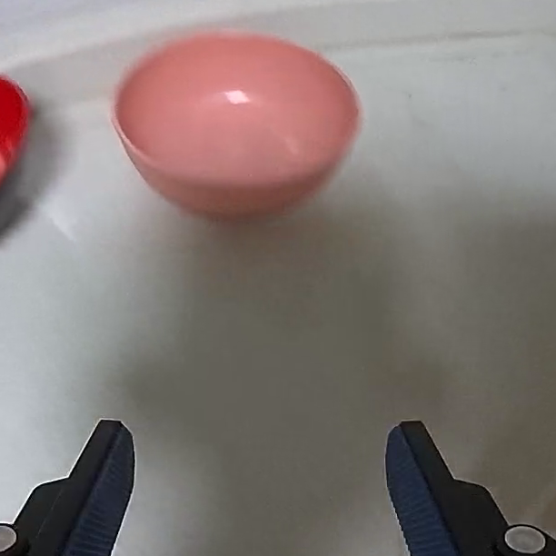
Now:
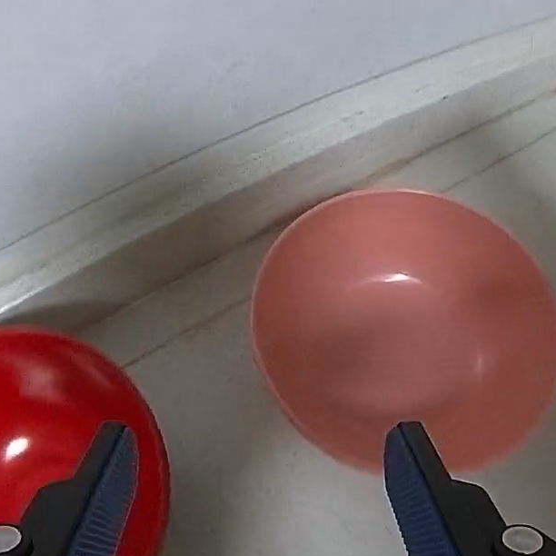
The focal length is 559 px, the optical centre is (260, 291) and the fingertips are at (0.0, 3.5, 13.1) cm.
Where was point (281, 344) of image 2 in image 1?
[138, 112]
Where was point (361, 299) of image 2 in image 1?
[213, 108]
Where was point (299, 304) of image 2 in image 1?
[161, 96]
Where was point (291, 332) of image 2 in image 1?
[149, 110]
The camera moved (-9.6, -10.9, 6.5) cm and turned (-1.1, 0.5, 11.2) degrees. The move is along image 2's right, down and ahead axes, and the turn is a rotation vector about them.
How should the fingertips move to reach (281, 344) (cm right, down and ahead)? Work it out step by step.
Match in image 1: (138, 112)
Lens distortion: significant, but it mostly cancels in the depth
Corrected for the turn = (138, 112) rotated by (1.1, -0.5, -11.2) degrees = (98, 128)
Parallax in y = 128 - 344 = -216 px
Pixels from centre = 128 - 291 = -163 px
Depth = (focal length * move down - pixels from centre * move ahead) / parallax = (559 * (-10.9) - (-163) * 6.5) / (-216) = (-6093.1 - (-1059.5)) / (-216) = -5033.6 / (-216) = 23.3 cm
Right of the camera = (x - centre x) * depth / focal length = (281 - 260) * 23.3 / 559 = 0.9 cm
Down from the camera = (y - centre y) * depth / focal length = (344 - 291) * 23.3 / 559 = 2.2 cm
Offset = (right, down, depth) - fingertips = (0.9, 2.2, 23.3) - (0.0, 3.5, 13.1) = (0.9, -1.3, 10.2) cm
Between the fingers? no
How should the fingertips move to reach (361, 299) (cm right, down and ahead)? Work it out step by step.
Match in image 1: (213, 108)
Lens distortion: small
Corrected for the turn = (213, 108) rotated by (1.1, -0.5, -11.2) degrees = (172, 109)
Parallax in y = 109 - 299 = -190 px
Pixels from centre = 109 - 291 = -182 px
Depth = (focal length * move down - pixels from centre * move ahead) / parallax = (559 * (-10.9) - (-182) * 6.5) / (-190) = (-6093.1 - (-1183)) / (-190) = -4910.1 / (-190) = 25.8 cm
Right of the camera = (x - centre x) * depth / focal length = (361 - 260) * 25.8 / 559 = 4.7 cm
Down from the camera = (y - centre y) * depth / focal length = (299 - 291) * 25.8 / 559 = 0.4 cm
Offset = (right, down, depth) - fingertips = (4.7, 0.4, 25.8) - (0.0, 3.5, 13.1) = (4.7, -3.1, 12.7) cm
Between the fingers? no
